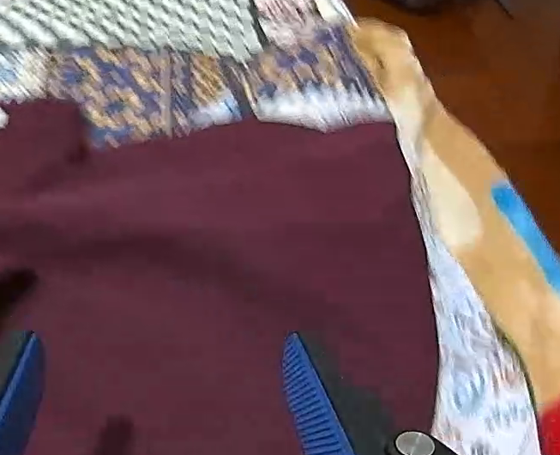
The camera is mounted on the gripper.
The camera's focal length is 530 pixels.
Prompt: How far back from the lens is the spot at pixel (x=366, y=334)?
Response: About 8.1 inches

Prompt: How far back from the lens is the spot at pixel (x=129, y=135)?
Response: About 15.0 inches

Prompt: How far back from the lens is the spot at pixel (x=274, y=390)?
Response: About 7.4 inches

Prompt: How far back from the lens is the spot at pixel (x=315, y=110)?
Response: About 12.7 inches

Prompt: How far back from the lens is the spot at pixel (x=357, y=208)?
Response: About 9.7 inches

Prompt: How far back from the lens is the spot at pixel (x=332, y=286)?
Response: About 8.6 inches

